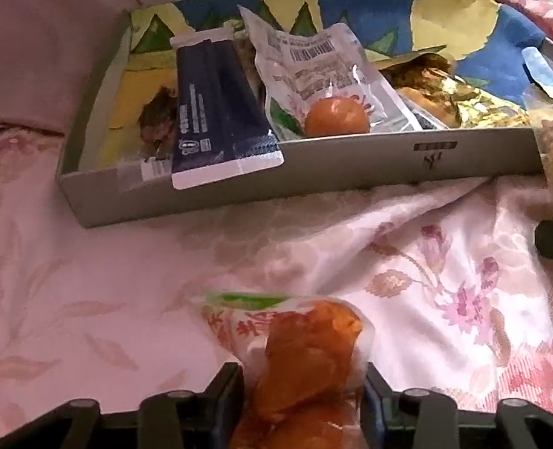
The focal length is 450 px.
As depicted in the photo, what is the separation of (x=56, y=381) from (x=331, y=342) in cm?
11.3

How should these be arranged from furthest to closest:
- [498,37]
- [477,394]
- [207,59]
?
[498,37], [207,59], [477,394]

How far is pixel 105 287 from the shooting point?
0.189 metres

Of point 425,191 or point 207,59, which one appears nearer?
point 425,191

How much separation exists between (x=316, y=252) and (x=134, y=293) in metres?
0.081

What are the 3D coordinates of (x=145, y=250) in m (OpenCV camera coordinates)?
(-0.061, 0.011, 0.205)

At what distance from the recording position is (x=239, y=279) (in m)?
0.187

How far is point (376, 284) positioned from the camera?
0.189 meters

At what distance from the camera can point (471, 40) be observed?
367 mm

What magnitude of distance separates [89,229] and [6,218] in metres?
0.050

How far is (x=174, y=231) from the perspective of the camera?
0.695 feet

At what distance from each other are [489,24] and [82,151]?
1.207 feet

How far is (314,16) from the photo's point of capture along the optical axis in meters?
0.380

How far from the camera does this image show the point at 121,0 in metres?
0.363

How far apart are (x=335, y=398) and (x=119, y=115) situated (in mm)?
244

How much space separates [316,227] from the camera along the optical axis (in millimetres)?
207

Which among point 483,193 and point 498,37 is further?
point 498,37

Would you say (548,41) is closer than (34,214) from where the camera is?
No

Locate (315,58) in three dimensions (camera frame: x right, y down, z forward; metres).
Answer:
(0.026, -0.116, 0.296)

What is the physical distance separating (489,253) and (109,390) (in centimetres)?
18.0

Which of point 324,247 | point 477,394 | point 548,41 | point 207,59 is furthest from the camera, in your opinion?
point 548,41

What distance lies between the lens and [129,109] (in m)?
0.291

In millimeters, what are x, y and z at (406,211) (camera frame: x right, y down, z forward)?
(60, -7, 201)
